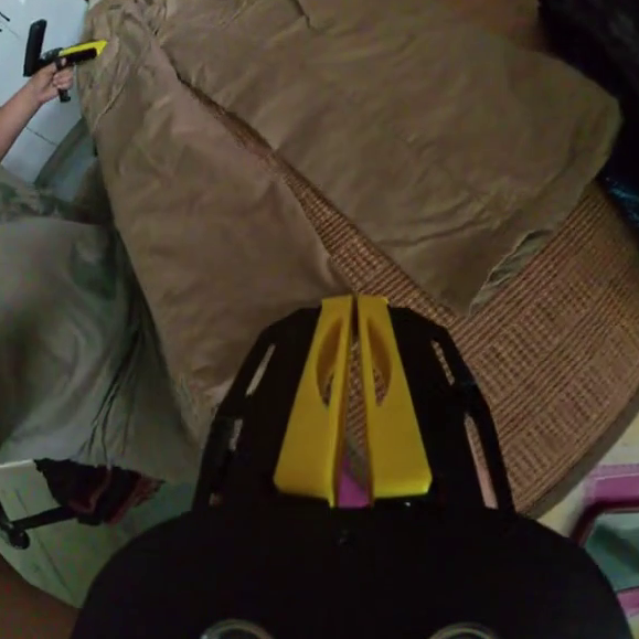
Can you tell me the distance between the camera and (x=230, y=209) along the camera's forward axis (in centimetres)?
27.5

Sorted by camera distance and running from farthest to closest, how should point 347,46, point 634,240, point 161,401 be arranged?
1. point 161,401
2. point 347,46
3. point 634,240

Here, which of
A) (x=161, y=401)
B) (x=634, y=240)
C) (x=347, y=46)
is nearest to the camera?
(x=634, y=240)

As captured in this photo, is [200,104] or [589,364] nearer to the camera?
[589,364]

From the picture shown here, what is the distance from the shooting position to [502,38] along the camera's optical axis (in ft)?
0.700

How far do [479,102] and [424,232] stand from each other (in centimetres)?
14.9

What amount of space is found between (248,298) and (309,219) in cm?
8.6

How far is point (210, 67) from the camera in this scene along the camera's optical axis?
32.6 cm

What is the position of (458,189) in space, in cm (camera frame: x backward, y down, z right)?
(-22.1, -10.6, 11.2)

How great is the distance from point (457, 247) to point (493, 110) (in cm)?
14.6

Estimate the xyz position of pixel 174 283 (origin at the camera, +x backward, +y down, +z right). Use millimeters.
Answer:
(-282, -33, -139)

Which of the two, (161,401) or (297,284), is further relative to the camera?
(161,401)

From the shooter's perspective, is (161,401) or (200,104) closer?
(200,104)

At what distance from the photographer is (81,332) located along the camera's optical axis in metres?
0.423

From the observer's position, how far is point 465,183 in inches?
8.64

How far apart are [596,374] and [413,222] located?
0.645 ft

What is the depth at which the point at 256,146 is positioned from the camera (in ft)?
0.959

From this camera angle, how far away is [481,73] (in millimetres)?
220

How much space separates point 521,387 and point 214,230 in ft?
0.966

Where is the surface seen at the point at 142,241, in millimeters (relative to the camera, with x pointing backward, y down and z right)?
(-301, -80, -192)

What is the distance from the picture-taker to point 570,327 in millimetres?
191

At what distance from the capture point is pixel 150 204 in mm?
303

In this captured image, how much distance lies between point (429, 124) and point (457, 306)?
0.554 ft
